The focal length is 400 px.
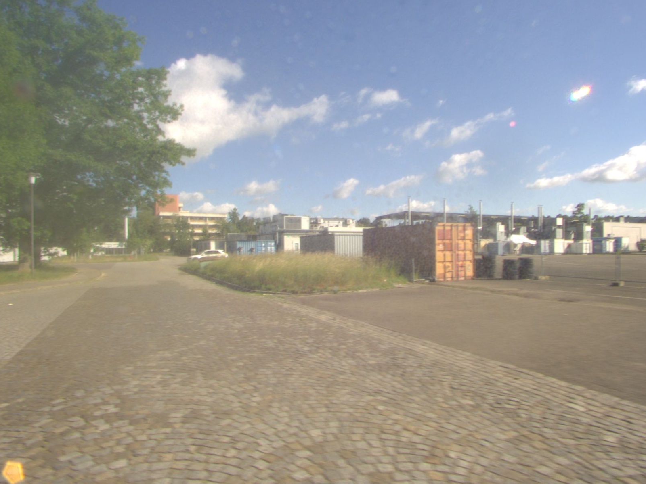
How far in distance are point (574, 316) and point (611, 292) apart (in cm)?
607

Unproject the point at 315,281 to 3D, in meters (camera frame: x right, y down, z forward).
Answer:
(-0.27, 1.45, 15.01)

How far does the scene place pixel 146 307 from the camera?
1051 centimetres

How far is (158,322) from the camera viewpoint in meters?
8.30

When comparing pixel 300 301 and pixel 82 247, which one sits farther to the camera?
pixel 82 247

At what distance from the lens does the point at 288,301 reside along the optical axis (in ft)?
41.4

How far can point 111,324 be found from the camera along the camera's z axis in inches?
319

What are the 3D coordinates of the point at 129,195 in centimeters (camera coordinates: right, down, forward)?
(-1377, -318, 2825)

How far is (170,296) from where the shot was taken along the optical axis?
13.3 m

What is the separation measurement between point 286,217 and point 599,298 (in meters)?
40.3

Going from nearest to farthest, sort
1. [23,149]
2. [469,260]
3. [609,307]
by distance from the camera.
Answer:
[609,307]
[23,149]
[469,260]

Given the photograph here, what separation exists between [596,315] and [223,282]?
15.9m

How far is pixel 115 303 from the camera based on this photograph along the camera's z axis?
1140cm

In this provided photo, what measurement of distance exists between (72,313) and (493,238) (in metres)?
72.0

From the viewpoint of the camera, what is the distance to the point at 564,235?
78917 millimetres

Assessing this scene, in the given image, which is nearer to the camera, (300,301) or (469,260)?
(300,301)

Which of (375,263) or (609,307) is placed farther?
(375,263)

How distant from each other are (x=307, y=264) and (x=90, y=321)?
909 centimetres

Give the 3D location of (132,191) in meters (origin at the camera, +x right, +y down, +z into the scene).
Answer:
(-14.22, -3.62, 29.69)

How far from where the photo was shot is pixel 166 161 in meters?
24.4

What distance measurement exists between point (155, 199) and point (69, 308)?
59.9 ft

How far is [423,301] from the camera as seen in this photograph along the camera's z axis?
1153cm

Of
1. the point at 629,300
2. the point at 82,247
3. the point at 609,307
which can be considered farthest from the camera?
the point at 82,247
